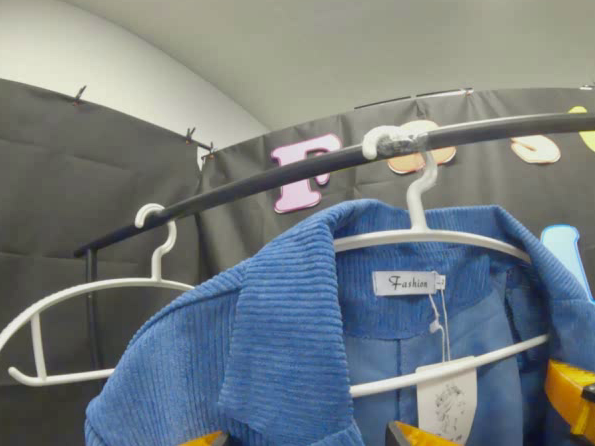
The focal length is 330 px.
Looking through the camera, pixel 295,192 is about 123.7 centimeters away.
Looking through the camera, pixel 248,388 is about 13.2 centimeters away.
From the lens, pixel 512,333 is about 22.5 centimeters away.
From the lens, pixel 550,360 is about 19.3 centimeters away.
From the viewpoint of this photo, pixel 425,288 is 20.7 centimeters away.
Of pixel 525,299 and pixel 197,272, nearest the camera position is pixel 525,299.
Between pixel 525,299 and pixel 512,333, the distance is 3.7 centimeters.
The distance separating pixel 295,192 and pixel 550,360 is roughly 110.1 centimeters.
